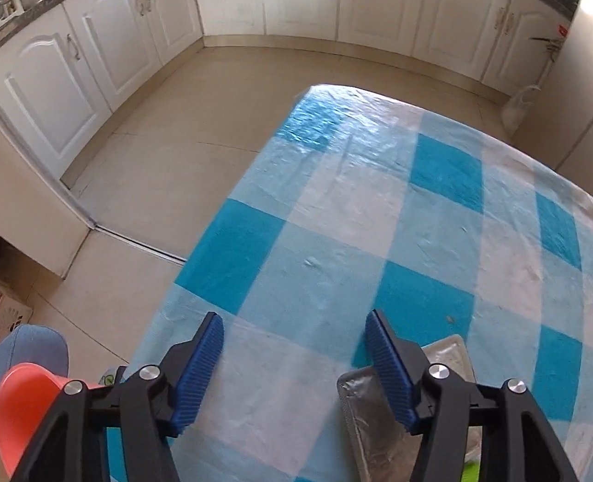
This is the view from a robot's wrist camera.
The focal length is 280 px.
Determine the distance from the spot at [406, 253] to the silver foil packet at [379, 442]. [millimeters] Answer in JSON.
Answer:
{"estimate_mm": 94}
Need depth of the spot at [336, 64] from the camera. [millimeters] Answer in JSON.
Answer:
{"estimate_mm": 1249}
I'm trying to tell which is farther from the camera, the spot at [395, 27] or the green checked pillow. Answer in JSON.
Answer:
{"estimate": null}
